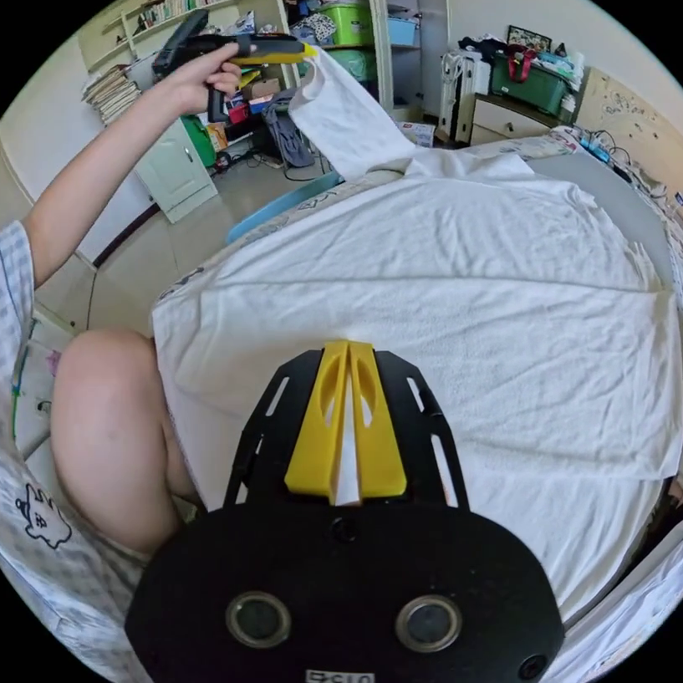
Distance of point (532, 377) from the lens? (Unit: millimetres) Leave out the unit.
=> 174
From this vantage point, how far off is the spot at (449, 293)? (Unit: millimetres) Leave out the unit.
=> 224
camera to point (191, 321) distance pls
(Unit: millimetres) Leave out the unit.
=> 251
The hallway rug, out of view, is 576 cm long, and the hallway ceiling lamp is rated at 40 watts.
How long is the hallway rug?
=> The hallway rug is 576 cm long.
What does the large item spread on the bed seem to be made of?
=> Soft woven fabric
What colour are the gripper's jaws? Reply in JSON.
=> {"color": "yellow"}
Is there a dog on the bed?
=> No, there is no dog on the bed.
